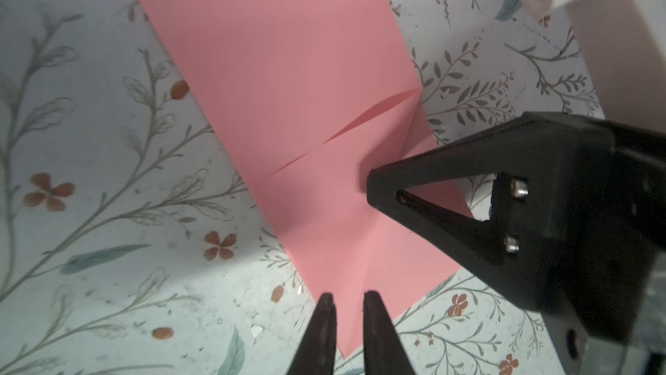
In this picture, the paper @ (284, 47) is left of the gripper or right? left
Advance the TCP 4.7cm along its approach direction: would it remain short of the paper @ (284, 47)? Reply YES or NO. YES
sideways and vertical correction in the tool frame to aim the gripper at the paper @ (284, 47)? left 2.9cm / up 7.6cm
